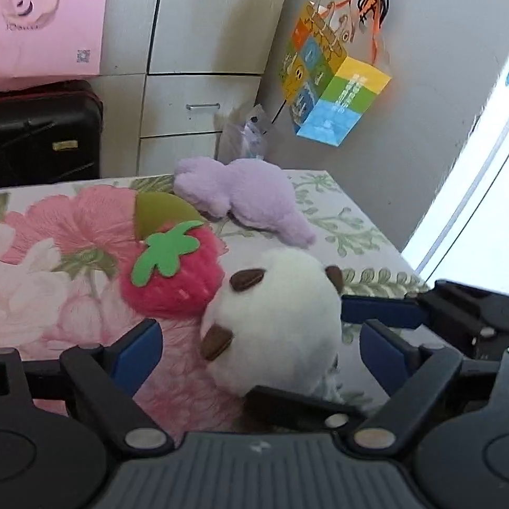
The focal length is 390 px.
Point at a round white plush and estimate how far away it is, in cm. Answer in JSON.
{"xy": [280, 320], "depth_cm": 17.4}
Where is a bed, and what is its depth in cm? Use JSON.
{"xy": [8, 272], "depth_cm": 21.8}
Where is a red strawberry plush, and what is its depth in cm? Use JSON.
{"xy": [179, 275], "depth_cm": 21.8}
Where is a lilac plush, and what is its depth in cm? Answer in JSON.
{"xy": [247, 200], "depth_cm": 30.4}
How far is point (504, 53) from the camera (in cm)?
46.4
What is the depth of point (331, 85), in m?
0.659
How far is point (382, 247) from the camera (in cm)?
35.2
